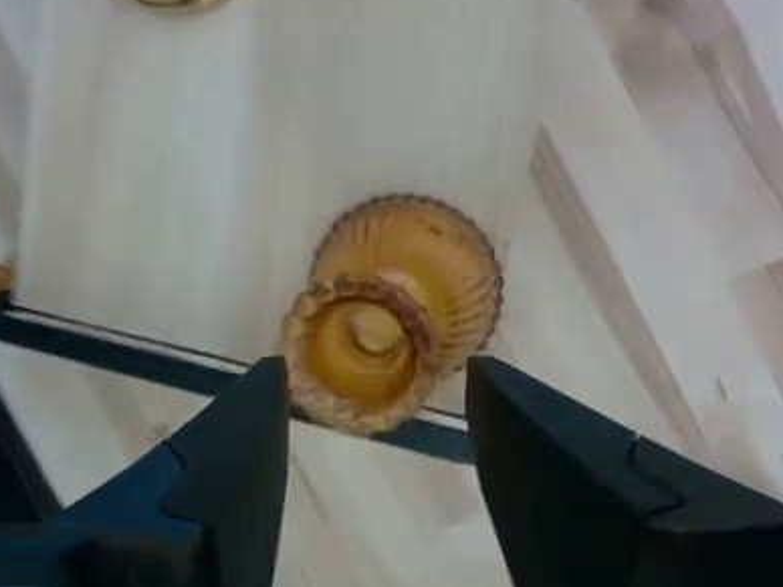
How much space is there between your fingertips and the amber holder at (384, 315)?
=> 1.9 inches
